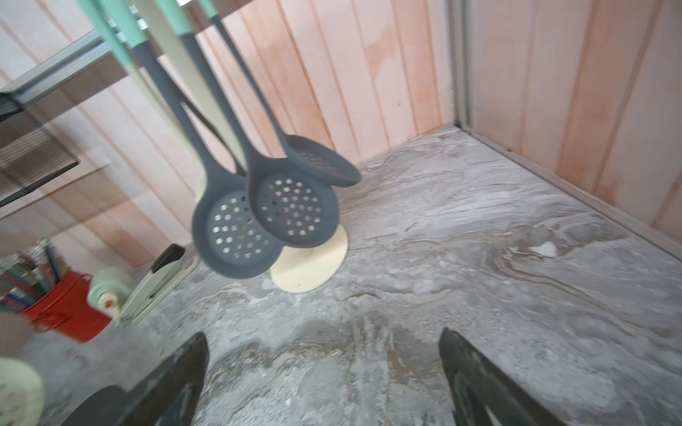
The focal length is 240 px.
Compute the distance between the fingertips and the mint-handled utensil at (x=292, y=201).
(A) 25.0 centimeters
(B) 17.7 centimeters
B
What is the projected distance from the fingertips to the mint-handled skimmer at (x=238, y=249) along the approach direction?
(A) 16.2 centimeters
(B) 34.3 centimeters
A
Find the left/right offset of the mint-handled skimmer at (x=238, y=249) relative to the tips of the gripper.
(A) right: 10.4 centimeters
(B) left: 10.4 centimeters
B
